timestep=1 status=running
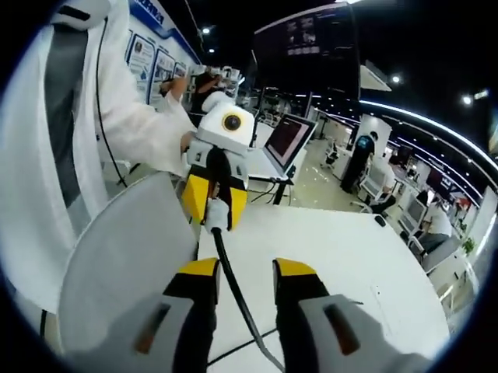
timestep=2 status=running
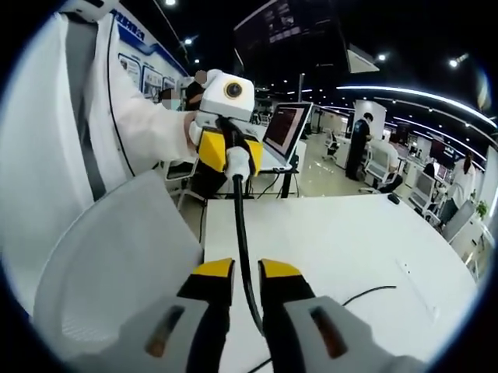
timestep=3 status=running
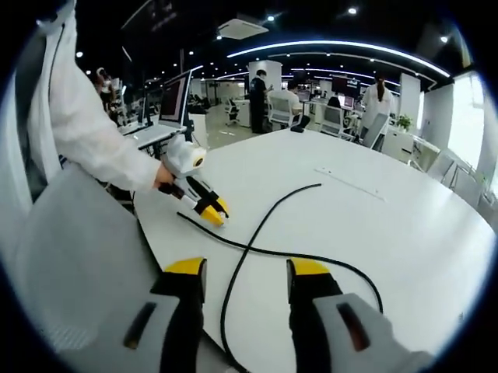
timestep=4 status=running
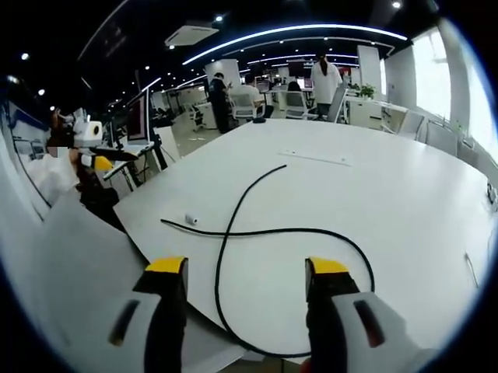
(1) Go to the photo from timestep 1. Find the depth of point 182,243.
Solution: roughly 364 millimetres
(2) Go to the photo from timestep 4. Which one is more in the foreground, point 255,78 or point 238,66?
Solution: point 255,78
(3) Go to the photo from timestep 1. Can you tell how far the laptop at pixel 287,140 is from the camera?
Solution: roughly 670 millimetres
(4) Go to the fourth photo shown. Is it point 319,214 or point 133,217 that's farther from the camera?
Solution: point 133,217
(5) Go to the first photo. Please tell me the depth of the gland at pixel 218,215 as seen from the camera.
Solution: roughly 138 millimetres
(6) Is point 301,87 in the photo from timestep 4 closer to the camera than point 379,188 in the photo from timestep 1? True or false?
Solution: false
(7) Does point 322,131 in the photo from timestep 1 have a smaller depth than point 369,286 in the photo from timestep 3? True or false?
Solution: false
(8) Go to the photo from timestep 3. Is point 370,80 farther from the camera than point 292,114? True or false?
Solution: true
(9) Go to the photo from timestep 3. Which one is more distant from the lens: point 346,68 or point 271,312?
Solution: point 346,68
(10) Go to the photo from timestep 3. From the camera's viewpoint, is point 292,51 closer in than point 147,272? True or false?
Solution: false
